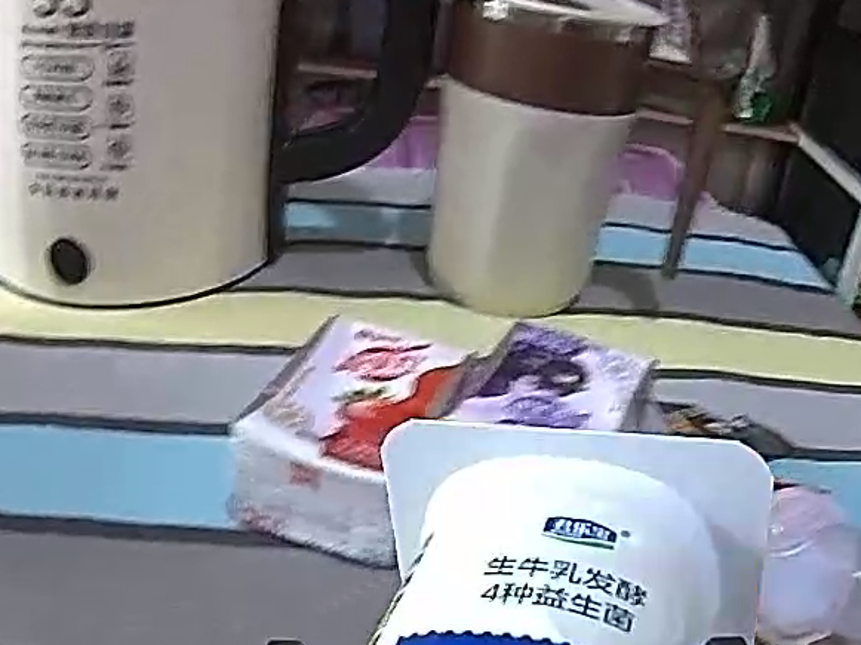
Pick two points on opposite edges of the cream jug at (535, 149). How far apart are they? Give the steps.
Physical size ≈ 7.6 cm
Opposite edges: (439, 129), (620, 168)
Apparent size = √((620 - 439)² + (168 - 129)²) = 185 px
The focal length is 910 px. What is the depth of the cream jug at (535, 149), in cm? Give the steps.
Depth = focal length × physical size / apparent size = 910 × 7.6 / 185 = 37.4 cm
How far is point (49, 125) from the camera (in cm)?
30.5
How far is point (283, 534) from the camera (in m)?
0.257
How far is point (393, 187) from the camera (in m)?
0.495
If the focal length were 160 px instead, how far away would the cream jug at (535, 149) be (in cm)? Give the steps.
Depth = focal length × physical size / apparent size = 160 × 7.6 / 185 = 6.6 cm
